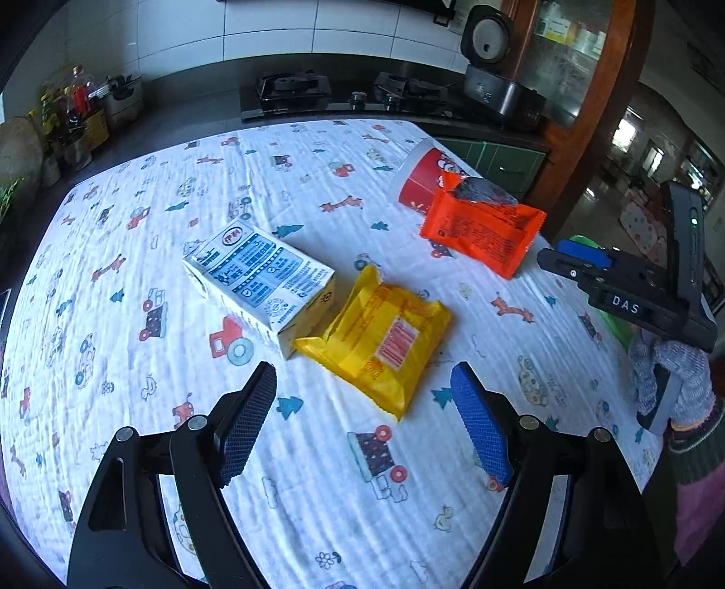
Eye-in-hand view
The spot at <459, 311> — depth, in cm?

24.4 centimetres

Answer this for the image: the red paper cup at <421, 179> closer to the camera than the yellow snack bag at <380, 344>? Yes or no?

No

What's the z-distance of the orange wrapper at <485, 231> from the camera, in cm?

25.6 centimetres

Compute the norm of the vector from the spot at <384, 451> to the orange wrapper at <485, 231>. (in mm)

218 millimetres

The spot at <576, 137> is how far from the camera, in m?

0.746 metres

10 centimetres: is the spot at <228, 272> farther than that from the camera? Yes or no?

Yes

